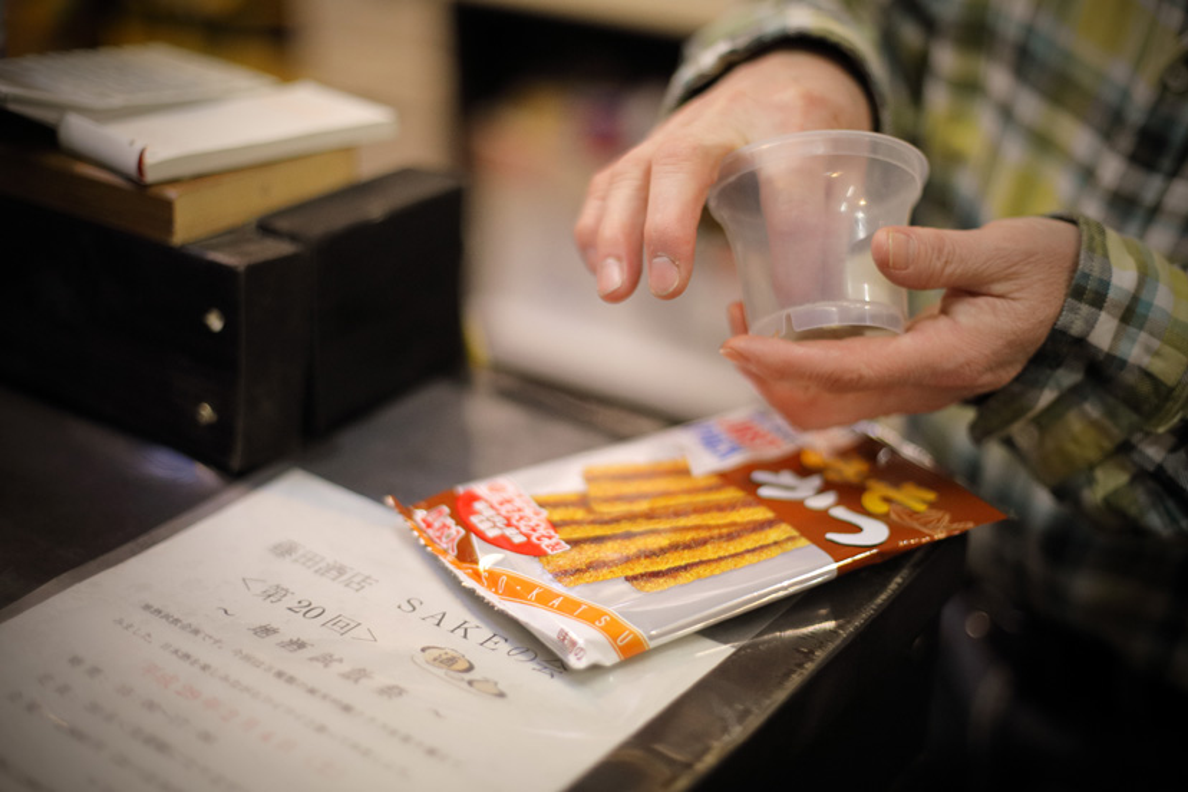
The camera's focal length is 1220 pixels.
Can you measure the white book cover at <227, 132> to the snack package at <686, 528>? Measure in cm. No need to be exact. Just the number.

23

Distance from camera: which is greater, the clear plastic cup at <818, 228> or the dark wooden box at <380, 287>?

dark wooden box

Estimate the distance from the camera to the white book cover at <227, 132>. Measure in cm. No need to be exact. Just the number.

46

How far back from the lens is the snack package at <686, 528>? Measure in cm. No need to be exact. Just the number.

41

